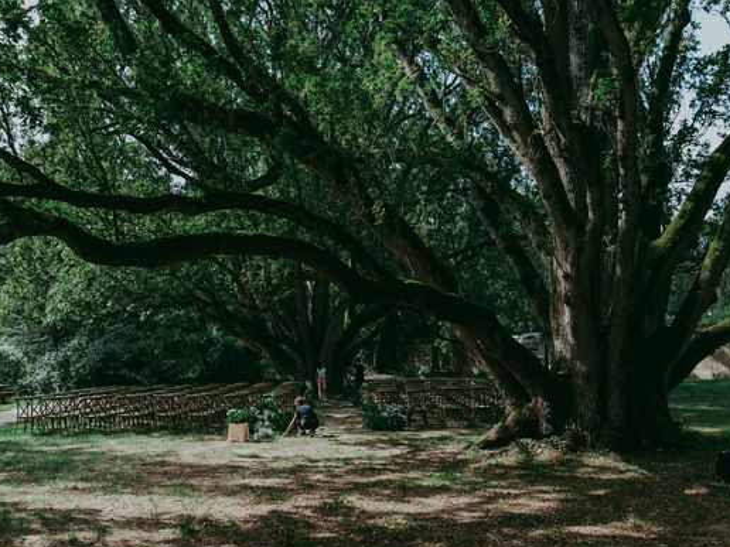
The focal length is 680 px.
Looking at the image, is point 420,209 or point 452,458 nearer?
point 452,458

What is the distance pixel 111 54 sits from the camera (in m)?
10.9

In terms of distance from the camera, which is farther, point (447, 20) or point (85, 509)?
point (447, 20)

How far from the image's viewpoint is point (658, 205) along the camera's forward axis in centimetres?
1360

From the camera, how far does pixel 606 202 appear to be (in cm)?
1115

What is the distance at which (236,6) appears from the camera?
35.7ft

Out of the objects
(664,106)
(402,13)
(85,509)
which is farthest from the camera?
(664,106)

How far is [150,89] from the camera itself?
938 cm

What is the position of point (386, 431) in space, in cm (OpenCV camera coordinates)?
(53, 383, 1643)

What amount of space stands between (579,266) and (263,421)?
8722 millimetres

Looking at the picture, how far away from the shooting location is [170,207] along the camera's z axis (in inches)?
373

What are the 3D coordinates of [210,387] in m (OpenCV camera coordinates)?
(-5.12, 3.79, 22.26)

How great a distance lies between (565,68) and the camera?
1203 cm

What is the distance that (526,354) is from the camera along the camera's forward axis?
39.2ft

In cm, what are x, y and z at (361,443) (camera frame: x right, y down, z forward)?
(-8, 364, 1454)

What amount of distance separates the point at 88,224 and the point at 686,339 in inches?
502

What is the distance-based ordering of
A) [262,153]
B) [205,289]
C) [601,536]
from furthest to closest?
1. [205,289]
2. [262,153]
3. [601,536]

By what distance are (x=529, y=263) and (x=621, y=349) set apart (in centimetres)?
316

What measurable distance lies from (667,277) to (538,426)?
12.1 feet

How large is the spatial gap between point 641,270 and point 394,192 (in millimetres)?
4620

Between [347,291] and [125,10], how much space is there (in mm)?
7130

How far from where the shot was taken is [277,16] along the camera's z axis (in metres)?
12.1

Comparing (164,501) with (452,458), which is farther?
(452,458)
